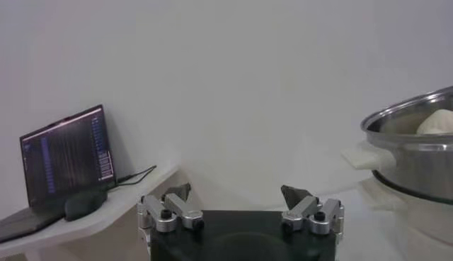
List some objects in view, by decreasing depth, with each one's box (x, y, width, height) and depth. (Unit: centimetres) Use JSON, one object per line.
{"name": "black laptop", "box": [0, 105, 116, 138], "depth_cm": 73.8}
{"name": "black computer mouse", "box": [64, 190, 44, 31], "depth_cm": 46.5}
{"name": "silver steamer pot", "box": [343, 87, 110, 117], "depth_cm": 26.2}

